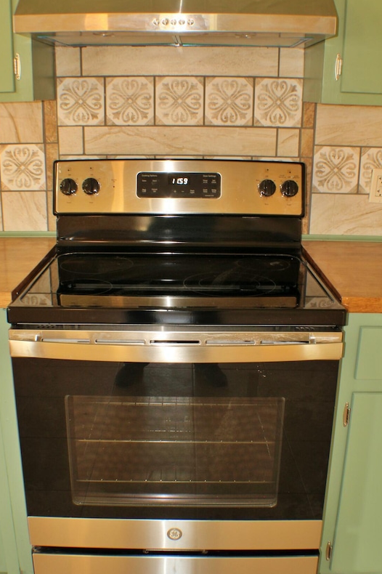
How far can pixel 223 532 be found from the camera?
1.37 meters

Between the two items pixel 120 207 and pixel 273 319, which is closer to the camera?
pixel 273 319

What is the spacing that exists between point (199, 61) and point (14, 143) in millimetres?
658

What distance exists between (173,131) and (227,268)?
0.53 metres

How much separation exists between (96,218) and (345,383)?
87 centimetres

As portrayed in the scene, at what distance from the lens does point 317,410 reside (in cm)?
130

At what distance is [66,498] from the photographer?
1346 mm

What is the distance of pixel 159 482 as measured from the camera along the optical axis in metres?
1.33

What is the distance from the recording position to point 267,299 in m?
1.29

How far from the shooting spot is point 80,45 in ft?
5.55

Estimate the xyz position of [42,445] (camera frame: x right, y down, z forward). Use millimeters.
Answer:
(-361, 384, 1303)

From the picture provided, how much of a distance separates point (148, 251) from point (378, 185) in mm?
802

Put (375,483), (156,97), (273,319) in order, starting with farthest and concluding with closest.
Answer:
1. (156,97)
2. (375,483)
3. (273,319)

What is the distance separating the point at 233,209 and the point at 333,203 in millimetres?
397

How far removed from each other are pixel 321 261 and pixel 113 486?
84 cm

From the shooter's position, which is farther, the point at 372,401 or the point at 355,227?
the point at 355,227

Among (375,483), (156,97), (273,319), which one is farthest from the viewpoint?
(156,97)

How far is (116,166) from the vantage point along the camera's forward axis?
164 cm

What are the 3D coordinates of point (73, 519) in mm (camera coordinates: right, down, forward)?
(-298, 591, 1361)

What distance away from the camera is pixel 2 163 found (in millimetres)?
1800

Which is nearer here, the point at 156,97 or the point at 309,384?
the point at 309,384

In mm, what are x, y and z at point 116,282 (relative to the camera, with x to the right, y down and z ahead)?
(-194, -12, 1405)

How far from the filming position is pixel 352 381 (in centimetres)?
136
